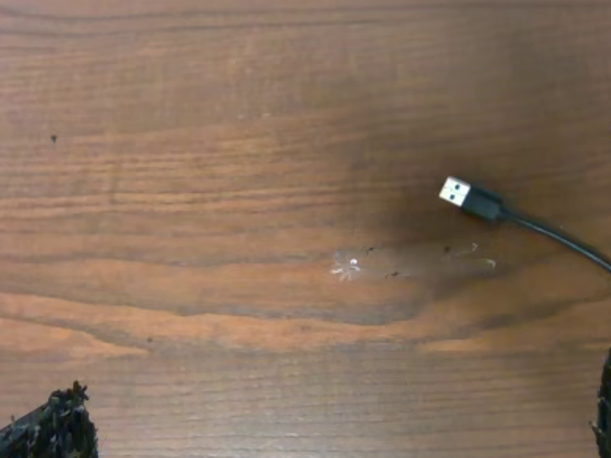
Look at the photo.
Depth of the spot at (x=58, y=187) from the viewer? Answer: 30.3 cm
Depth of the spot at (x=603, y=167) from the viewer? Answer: 25.6 cm
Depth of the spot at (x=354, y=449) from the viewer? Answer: 23.6 cm
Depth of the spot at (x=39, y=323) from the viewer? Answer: 28.0 cm
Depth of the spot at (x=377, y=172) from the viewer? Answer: 27.4 cm
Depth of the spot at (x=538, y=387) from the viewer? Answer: 23.1 cm
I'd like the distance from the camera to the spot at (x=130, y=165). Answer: 29.9 cm
